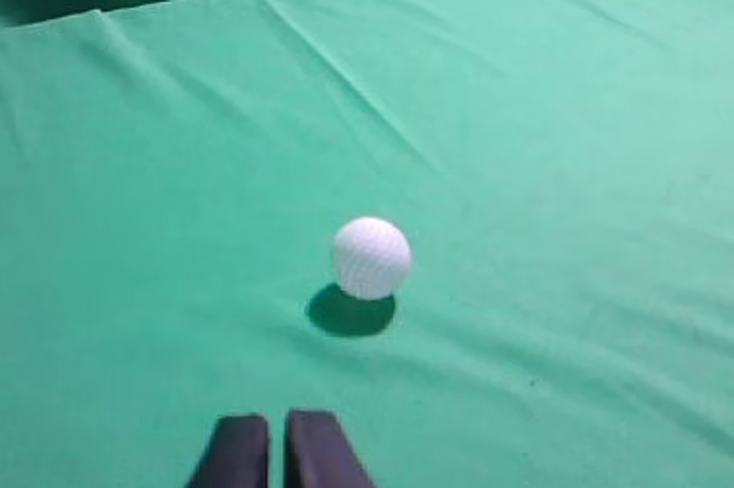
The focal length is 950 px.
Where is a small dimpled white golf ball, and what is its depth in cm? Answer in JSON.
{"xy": [368, 246], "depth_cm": 44.9}
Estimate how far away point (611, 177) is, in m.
0.557
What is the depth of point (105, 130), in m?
0.611
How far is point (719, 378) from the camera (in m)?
0.427
